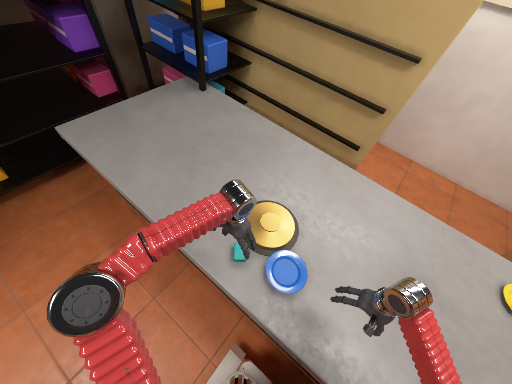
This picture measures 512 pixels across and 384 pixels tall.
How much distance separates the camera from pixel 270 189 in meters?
1.225

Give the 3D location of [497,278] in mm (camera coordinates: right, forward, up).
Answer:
(1224, 1074, -439)

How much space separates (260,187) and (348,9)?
4.130 feet

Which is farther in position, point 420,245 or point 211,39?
point 211,39

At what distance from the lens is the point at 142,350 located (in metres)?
0.387

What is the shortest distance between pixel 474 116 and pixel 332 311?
112.34 inches

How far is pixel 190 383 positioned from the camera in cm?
136.4

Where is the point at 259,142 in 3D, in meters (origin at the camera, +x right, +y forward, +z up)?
(0.024, 1.450, 0.339)

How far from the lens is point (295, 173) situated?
4.341 feet

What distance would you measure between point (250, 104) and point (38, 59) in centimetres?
172.8

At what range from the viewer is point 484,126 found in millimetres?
2322

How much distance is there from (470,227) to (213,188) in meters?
2.971

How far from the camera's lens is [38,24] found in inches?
74.90

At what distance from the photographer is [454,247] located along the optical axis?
1.150 meters

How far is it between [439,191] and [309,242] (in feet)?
8.644

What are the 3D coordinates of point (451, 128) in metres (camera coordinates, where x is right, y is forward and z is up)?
(2.315, 2.508, 0.752)

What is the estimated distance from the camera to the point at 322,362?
30.85 inches

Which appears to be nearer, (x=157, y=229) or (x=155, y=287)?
(x=157, y=229)

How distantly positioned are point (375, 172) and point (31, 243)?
3595mm

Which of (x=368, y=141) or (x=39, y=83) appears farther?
(x=39, y=83)

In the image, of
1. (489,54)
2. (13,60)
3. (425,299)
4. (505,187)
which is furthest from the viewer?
(505,187)

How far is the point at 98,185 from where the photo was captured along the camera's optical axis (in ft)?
6.967

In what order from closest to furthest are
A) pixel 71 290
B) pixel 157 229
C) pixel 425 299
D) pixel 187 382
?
pixel 71 290 < pixel 157 229 < pixel 425 299 < pixel 187 382
